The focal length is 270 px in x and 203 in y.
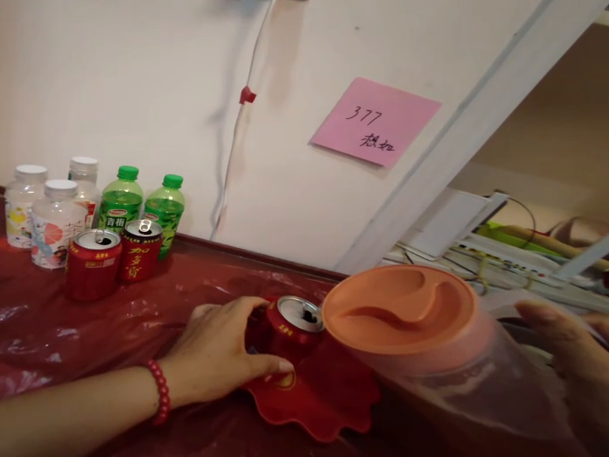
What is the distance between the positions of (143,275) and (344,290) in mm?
278

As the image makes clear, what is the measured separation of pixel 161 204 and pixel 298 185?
0.252 meters

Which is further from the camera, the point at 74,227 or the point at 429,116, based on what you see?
the point at 429,116

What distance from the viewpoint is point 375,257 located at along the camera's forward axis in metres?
0.649

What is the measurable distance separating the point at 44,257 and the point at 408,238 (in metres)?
0.689

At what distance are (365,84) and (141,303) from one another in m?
0.537

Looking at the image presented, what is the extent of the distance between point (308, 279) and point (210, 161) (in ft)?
1.145

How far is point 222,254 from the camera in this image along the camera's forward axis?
549mm

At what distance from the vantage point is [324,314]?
30.6 cm

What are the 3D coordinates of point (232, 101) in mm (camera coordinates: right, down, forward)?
(-110, -273, 408)

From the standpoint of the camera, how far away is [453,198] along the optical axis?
2.128 ft

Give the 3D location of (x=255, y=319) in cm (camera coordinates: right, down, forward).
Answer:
(-6.2, 14.3, 35.4)

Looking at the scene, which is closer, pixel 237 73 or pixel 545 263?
pixel 237 73

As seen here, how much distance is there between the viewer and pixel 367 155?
0.504m

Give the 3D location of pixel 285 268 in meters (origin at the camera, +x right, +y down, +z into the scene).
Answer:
(-0.045, 0.103, 0.591)

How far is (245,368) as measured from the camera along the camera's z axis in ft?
0.897

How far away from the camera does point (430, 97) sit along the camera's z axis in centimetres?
46.8

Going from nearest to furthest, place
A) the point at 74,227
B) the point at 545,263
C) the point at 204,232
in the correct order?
the point at 74,227, the point at 204,232, the point at 545,263

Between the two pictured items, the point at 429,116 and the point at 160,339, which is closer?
the point at 160,339

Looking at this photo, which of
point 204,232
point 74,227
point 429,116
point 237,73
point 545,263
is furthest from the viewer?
point 545,263

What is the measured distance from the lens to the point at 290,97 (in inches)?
16.62

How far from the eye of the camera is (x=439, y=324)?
0.266 m

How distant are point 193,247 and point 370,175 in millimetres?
376
